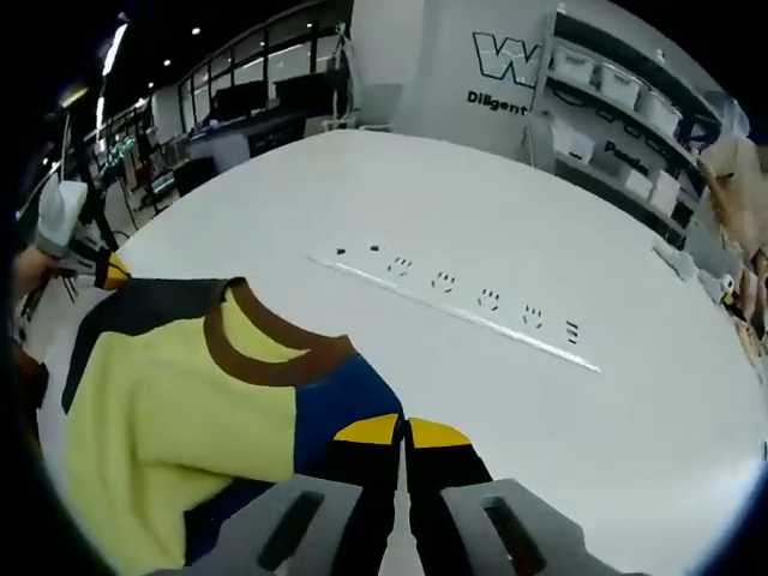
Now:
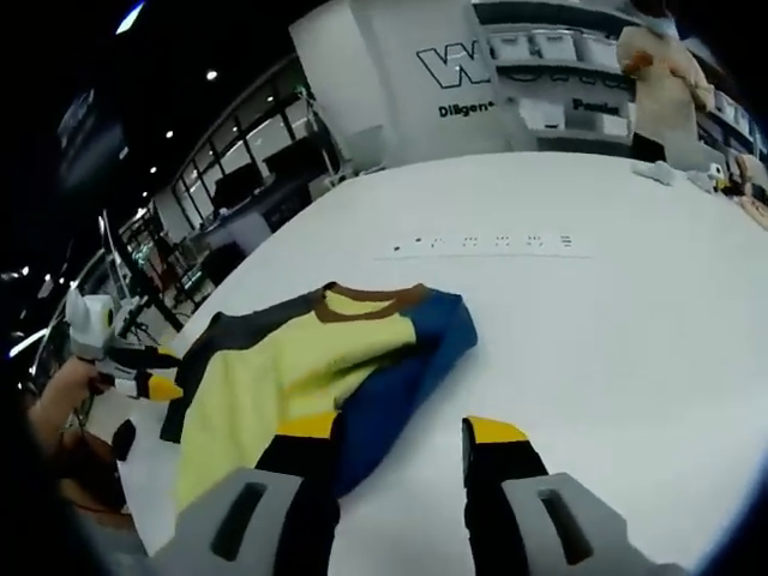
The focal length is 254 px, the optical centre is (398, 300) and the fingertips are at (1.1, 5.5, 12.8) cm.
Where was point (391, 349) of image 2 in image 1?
[254, 462]
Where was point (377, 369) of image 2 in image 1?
[232, 488]
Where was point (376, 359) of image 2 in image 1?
[229, 471]
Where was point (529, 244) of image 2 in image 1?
[525, 319]
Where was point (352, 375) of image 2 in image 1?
[200, 480]
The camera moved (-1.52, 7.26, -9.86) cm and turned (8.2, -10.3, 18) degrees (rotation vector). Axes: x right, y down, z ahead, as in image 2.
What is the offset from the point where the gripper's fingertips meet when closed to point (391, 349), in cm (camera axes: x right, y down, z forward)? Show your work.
Same point in image 1: (254, 462)
Lens distortion: too large to triangulate
Estimated depth ~ 17.9 cm
Right of the camera = (x - centre x) * depth / focal length = (391 - 398) * 17.9 / 254 = -0.5 cm
Down from the camera = (y - centre y) * depth / focal length = (349 - 300) * 17.9 / 254 = 3.5 cm
Offset = (right, down, depth) - fingertips = (-0.5, 3.5, 17.9) - (1.1, 5.5, 12.8) = (-1.6, -2.0, 5.1) cm
Would the fingertips close on that exact spot? no
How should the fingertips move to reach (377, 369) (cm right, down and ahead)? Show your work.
Same point in image 1: (232, 488)
Lens distortion: too large to triangulate
Estimated depth ~ 17.8 cm
Right of the camera ~ -1.5 cm
Down from the camera ~ 5.0 cm
Offset = (right, down, depth) - fingertips = (-1.5, 5.0, 17.8) - (1.1, 5.5, 12.8) = (-2.6, -0.5, 5.0) cm
Would the fingertips close on that exact spot? no
